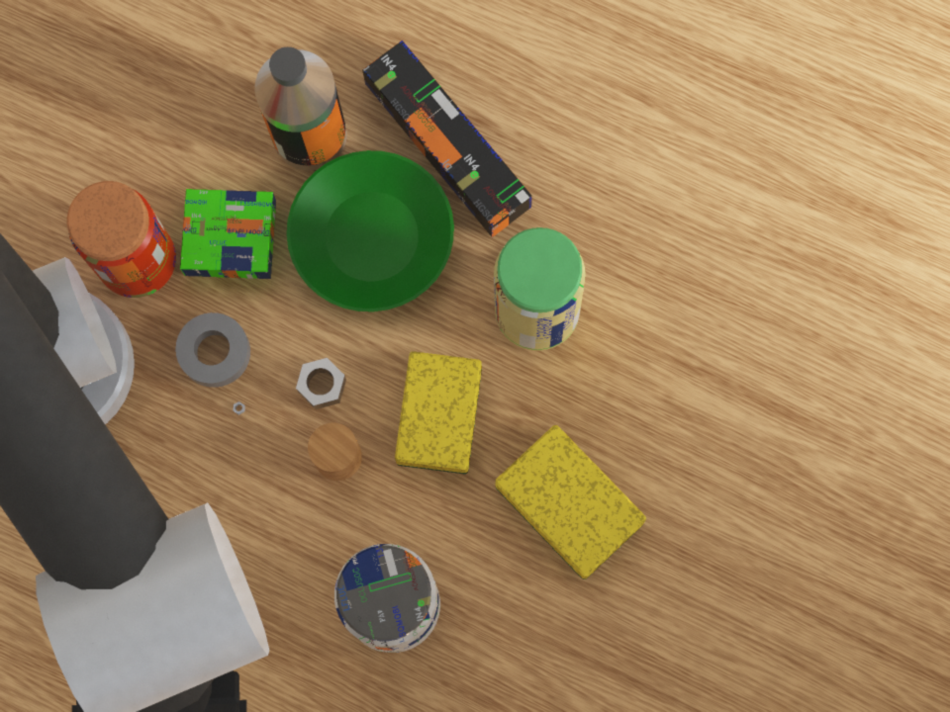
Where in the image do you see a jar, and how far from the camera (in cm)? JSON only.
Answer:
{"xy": [121, 238], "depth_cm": 156.1}

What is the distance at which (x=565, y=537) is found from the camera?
1602 mm

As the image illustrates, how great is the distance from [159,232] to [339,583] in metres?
0.349

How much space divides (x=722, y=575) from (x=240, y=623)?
1.948ft

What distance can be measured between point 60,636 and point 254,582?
49.1 centimetres

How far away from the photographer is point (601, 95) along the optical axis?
1721mm

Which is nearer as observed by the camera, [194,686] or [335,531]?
[194,686]

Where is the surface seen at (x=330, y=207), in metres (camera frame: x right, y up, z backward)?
(-0.132, 0.135, -1.696)

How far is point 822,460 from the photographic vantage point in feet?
5.399

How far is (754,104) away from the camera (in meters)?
1.717

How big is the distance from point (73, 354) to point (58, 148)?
27.4 centimetres

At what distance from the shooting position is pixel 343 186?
1.697m

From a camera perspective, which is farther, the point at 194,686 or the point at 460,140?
the point at 460,140

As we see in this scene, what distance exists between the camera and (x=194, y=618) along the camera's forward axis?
3.771 ft

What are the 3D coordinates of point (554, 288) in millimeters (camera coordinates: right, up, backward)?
(65, 55, -1528)

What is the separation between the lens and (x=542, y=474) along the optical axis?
161.4cm

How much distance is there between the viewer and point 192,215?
167.5cm
